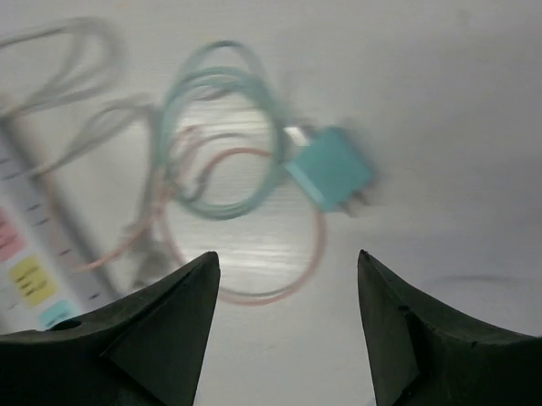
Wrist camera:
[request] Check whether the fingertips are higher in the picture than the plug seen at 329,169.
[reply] No
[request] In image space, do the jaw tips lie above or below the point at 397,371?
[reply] Above
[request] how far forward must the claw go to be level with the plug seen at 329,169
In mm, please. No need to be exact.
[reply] 91mm
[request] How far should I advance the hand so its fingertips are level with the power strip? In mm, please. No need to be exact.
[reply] 51mm
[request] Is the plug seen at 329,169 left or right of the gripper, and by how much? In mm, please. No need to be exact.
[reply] Right by 24mm
